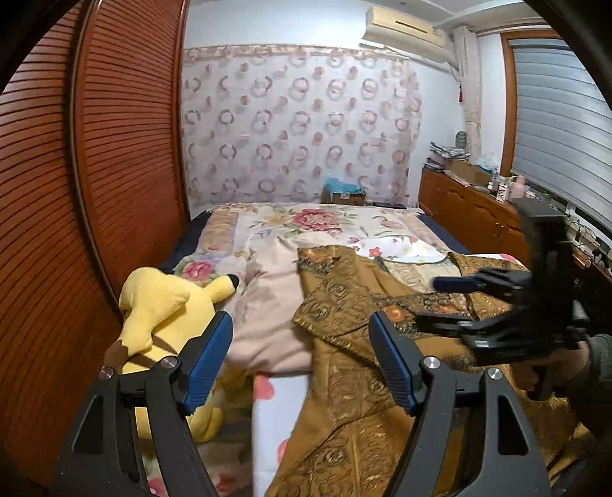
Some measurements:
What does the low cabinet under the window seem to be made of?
Brown wood
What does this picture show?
A bedroom seen past a gripper's two fingers, with patterned cloths spread over a bed, a yellow plush toy on the left, and a hand on the right holding a black device.
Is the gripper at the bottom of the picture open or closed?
The gripper is open.
Is the patterned curtain located at (298, 129) more distant from the camera than 3 m?
nope
